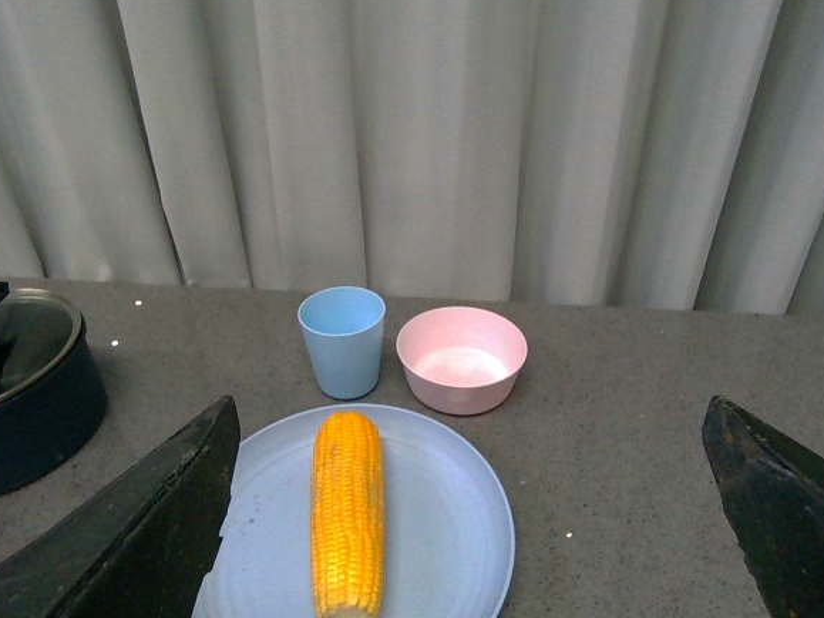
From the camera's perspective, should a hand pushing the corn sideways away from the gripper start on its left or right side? right
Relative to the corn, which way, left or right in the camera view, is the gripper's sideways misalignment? right
